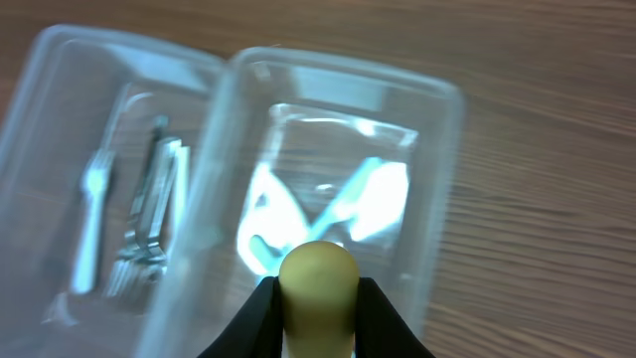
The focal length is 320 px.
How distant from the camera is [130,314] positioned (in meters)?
0.350

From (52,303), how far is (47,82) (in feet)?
0.808

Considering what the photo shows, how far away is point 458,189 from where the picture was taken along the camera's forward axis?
1.075ft

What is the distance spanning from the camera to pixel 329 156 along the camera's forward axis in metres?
0.348

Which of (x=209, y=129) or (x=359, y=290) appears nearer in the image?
(x=359, y=290)

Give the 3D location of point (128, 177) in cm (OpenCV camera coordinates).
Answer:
(-21.6, 0.0, 37.1)

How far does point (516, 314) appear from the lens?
30.6 cm

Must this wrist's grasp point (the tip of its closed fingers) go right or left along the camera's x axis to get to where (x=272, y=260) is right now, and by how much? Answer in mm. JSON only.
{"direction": "left", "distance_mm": 44}

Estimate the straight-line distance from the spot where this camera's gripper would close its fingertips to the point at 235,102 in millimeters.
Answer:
230

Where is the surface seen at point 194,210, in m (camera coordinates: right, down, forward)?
(-0.099, 0.027, 0.263)

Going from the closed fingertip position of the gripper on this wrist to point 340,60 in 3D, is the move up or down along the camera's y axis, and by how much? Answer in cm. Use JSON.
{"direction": "up", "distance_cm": 13.0}

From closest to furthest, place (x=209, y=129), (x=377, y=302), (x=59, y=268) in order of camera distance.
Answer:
(x=377, y=302) → (x=209, y=129) → (x=59, y=268)

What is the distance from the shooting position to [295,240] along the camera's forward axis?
0.339 metres

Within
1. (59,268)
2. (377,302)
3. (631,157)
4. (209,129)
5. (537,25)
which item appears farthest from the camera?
(59,268)

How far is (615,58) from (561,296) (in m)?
0.247

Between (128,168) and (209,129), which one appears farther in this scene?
(128,168)

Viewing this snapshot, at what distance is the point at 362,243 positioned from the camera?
0.332 meters

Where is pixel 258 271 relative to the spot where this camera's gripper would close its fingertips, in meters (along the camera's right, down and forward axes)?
(-0.059, 0.065, 0.246)

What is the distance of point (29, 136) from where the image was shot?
0.971ft

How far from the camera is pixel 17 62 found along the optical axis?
16.23 inches

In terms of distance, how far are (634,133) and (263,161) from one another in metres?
0.374

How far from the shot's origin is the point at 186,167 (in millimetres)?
361

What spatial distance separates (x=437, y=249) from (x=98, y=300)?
14.64 inches

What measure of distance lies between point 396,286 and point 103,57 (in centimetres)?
37.9

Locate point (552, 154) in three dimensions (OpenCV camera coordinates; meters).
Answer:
(0.238, -0.023, 0.321)

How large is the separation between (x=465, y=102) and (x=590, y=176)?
139 mm

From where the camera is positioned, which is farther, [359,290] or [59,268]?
[59,268]
